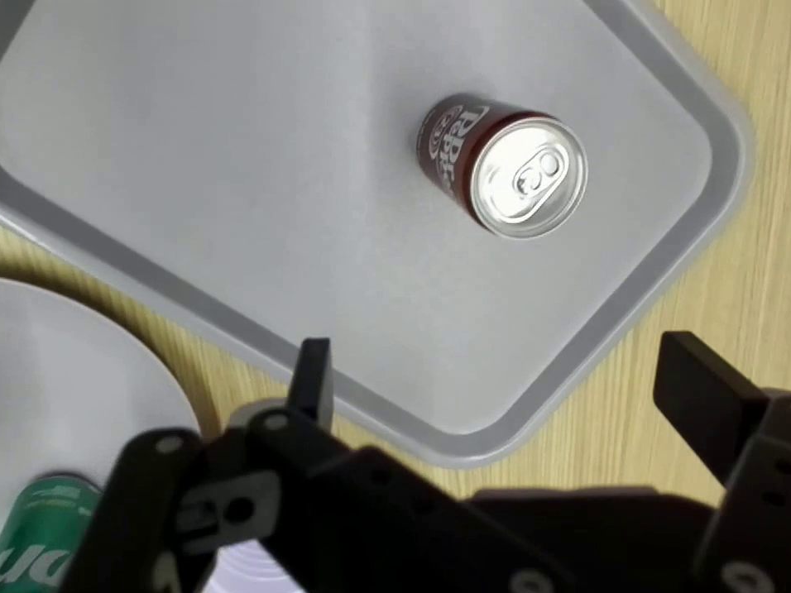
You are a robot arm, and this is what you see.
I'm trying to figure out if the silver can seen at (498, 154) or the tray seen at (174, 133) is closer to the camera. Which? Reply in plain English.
Comparing how far the silver can seen at (498, 154) and the tray seen at (174, 133) are from the camera, the nearer is the silver can.

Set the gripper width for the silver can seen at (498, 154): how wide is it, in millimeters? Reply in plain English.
The silver can seen at (498, 154) measures 52 mm across.

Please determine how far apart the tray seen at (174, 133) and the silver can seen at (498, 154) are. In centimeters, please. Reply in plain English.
As the crow flies, the tray seen at (174, 133) to the silver can seen at (498, 154) is 18.0 cm.

